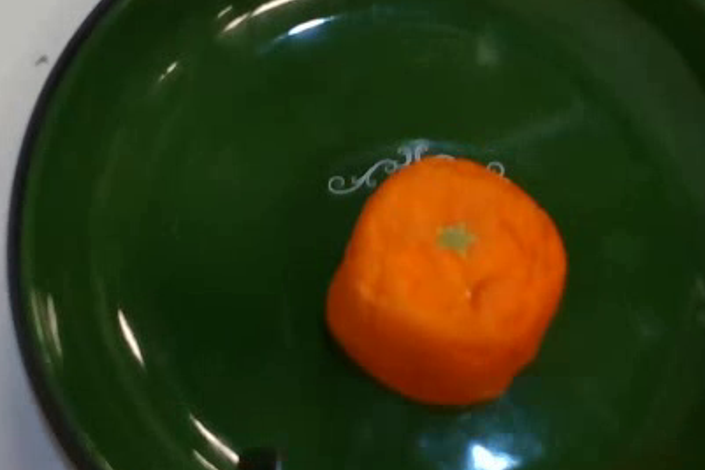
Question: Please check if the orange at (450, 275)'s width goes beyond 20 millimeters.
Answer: yes

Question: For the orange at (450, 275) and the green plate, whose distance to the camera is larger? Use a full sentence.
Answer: Of the orange at (450, 275) and the green plate, the one sitting further away is the green plate.

